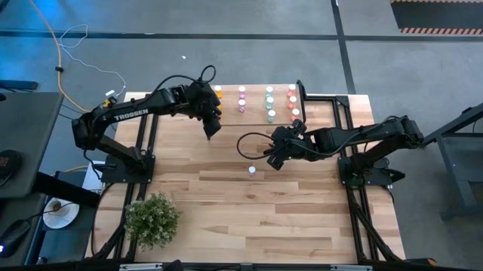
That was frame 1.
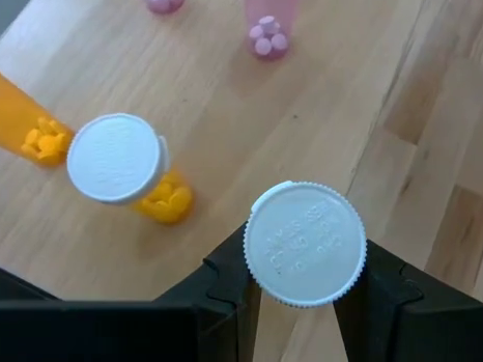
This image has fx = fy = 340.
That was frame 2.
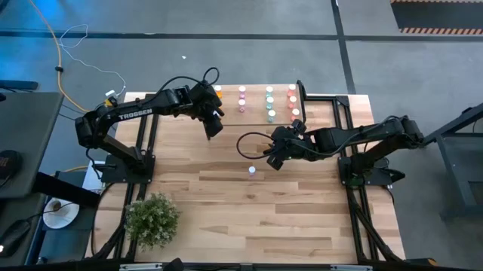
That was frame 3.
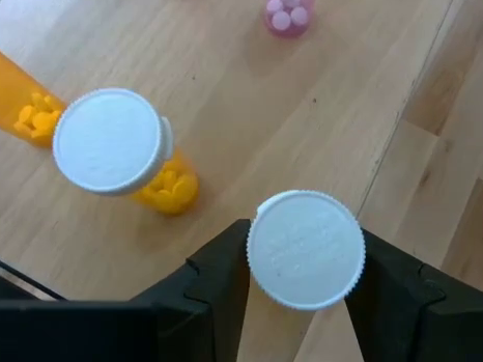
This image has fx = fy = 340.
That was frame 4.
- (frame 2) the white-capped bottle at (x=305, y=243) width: 2.6 cm
